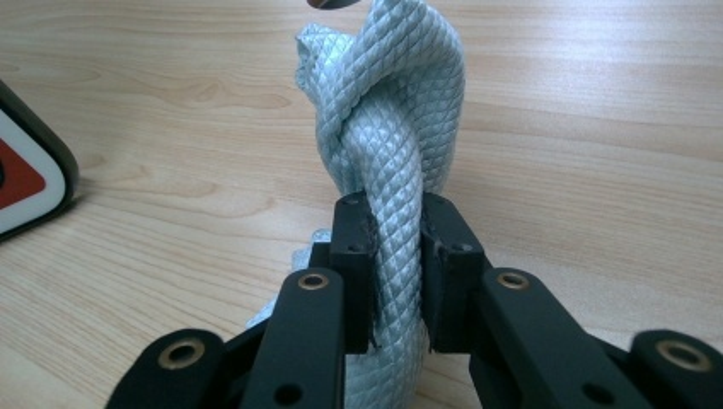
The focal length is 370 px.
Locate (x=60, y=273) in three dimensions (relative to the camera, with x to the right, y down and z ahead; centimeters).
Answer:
(-14.0, 3.2, 17.2)

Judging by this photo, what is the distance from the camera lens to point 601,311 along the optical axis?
0.111 metres

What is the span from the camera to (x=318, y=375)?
0.165 ft

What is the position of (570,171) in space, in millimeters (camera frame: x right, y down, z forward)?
(78, -12, 137)

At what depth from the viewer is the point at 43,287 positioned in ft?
0.558

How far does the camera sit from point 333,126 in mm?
93

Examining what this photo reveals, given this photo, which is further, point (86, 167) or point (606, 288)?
point (86, 167)

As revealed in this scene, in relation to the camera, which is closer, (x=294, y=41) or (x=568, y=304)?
(x=568, y=304)

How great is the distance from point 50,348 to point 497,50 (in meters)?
0.237

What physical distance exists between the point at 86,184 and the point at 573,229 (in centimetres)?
23.6

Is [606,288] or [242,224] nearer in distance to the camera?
[606,288]

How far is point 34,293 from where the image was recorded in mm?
169

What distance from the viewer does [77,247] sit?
178 millimetres

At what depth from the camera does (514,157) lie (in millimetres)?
147

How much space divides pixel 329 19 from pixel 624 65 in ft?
0.518

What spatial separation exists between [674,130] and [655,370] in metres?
0.121

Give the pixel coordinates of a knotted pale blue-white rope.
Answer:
(387,128)

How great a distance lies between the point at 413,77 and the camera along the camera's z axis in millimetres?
93

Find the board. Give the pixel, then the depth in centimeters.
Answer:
(29,179), 17.7 centimeters
